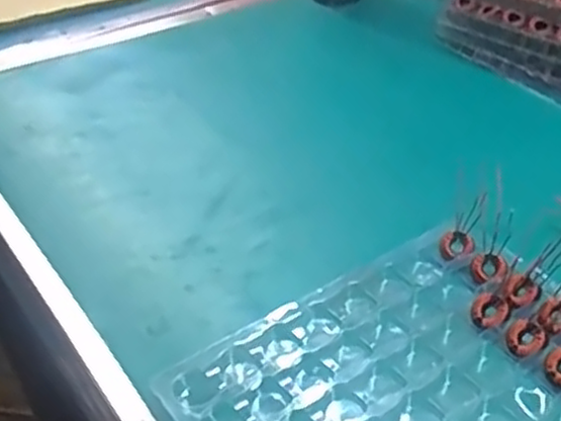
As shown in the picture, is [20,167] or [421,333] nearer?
[421,333]

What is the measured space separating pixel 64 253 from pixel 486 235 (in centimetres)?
33.2

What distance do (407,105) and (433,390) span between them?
0.545 meters

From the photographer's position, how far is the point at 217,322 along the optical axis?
53.5cm

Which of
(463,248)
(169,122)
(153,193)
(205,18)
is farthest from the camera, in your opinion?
(205,18)

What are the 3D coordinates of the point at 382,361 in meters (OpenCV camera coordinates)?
(0.069, 0.102, 0.483)

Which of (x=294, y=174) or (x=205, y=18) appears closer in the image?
(x=294, y=174)

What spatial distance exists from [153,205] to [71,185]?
0.084 meters

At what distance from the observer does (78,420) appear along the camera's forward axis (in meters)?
1.252

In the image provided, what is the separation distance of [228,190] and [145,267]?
0.131 metres

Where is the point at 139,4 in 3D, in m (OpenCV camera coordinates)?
(-0.187, -0.276, 1.033)

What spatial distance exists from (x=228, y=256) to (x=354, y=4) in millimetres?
562

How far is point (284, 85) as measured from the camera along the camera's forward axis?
0.875 m

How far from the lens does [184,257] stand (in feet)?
1.961

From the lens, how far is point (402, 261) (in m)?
0.558

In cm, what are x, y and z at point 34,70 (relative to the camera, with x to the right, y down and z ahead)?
(-27.5, -15.6, 86.9)

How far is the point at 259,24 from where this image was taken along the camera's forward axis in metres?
0.984

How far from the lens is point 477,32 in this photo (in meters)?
0.848

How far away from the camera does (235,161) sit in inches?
28.79

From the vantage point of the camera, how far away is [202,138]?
767mm

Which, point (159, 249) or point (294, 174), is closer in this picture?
point (159, 249)

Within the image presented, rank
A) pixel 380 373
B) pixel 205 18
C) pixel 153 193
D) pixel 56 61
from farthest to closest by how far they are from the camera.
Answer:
pixel 205 18, pixel 56 61, pixel 153 193, pixel 380 373

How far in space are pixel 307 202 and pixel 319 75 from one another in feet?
0.984
